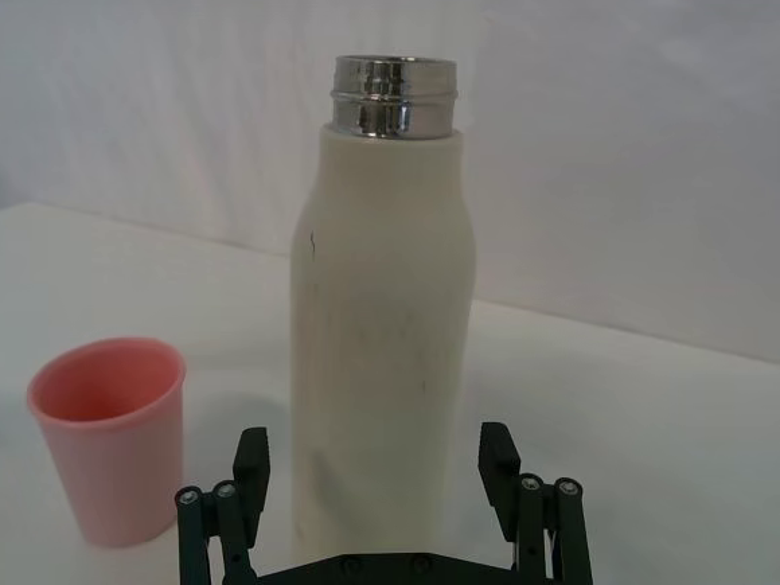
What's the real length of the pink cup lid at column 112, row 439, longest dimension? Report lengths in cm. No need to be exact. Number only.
10
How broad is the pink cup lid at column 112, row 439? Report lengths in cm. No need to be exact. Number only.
6
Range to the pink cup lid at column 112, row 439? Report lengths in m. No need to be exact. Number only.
0.22
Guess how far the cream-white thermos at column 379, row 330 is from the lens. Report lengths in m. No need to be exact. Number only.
0.17
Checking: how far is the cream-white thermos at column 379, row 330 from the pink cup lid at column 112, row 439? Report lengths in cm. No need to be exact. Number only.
13
